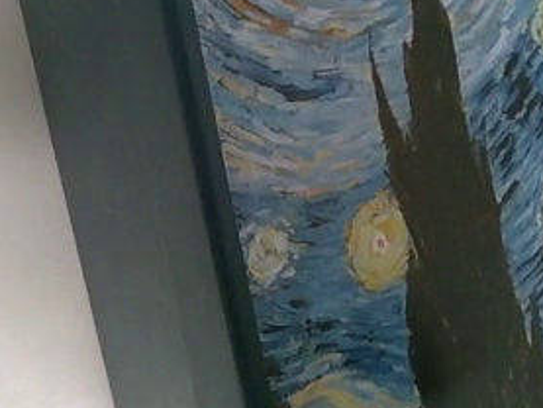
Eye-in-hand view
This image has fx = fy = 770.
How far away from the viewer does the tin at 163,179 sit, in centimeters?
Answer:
9.3 cm
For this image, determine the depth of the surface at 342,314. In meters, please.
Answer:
0.093 m
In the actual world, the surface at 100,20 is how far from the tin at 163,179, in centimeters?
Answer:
2.3 cm
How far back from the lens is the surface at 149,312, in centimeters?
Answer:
11.5 cm
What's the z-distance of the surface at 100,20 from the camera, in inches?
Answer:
3.8 in
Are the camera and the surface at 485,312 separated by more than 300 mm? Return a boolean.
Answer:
false
